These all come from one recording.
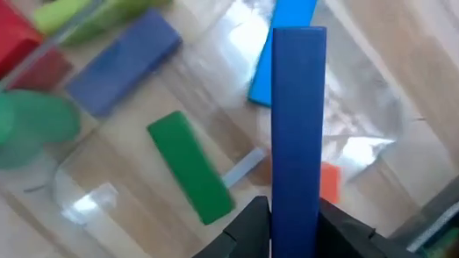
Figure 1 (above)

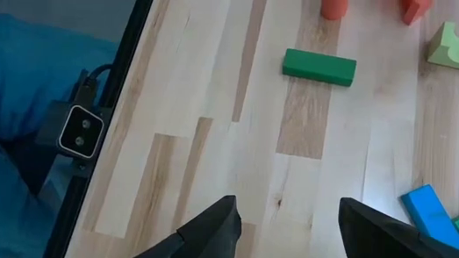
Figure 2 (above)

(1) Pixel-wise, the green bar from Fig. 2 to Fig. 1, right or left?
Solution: left
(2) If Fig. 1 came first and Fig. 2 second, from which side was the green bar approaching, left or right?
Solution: left
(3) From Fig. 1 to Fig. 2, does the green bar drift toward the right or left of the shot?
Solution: right
